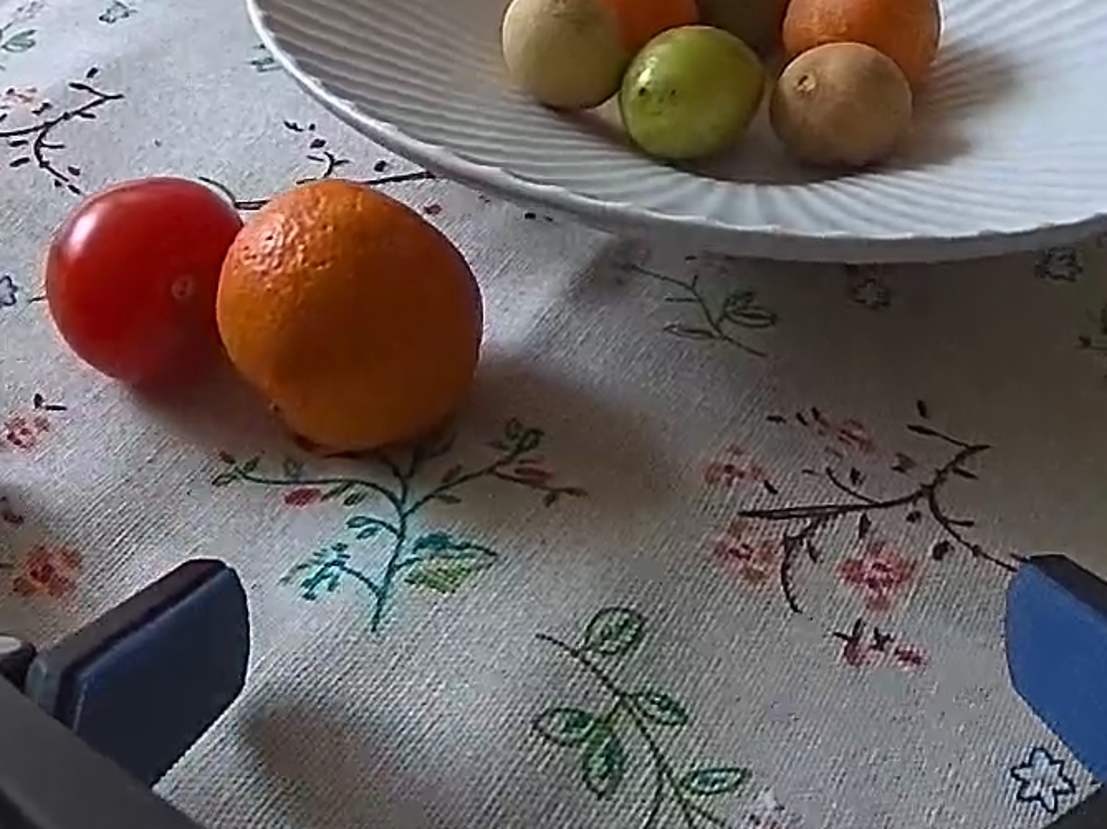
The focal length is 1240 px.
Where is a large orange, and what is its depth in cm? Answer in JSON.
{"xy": [346, 305], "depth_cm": 17.0}
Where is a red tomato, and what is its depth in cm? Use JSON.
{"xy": [134, 268], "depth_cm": 18.5}
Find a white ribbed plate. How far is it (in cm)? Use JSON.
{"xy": [1091, 81], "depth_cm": 25.1}
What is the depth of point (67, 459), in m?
0.184
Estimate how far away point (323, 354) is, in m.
0.171
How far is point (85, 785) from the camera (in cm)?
6.7
